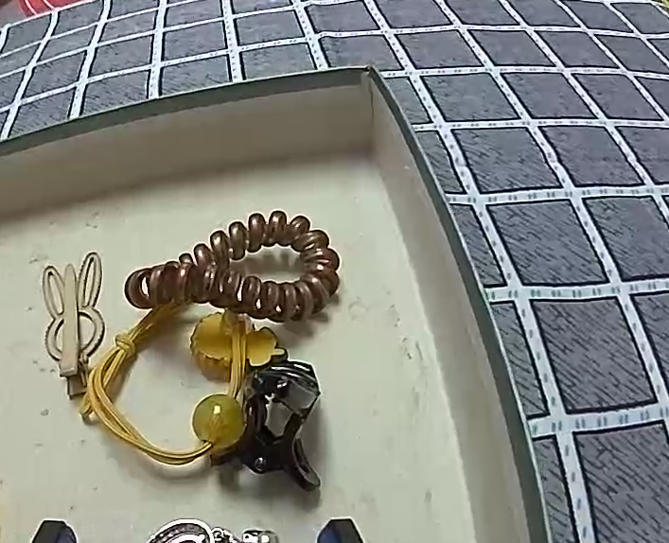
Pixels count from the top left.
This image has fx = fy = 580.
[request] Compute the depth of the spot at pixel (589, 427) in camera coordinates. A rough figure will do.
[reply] 0.15 m.
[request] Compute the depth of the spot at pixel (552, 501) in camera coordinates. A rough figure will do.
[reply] 0.13 m.
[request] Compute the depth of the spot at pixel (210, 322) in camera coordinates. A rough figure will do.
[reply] 0.16 m.
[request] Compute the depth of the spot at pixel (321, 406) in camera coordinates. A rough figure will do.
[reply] 0.15 m.
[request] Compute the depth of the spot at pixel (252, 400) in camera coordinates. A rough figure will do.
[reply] 0.13 m.
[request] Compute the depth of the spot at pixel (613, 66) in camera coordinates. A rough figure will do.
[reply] 0.27 m.
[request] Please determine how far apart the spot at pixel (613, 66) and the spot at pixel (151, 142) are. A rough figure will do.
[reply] 0.23 m.
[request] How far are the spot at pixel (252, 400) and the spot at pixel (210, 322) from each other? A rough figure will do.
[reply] 0.03 m.
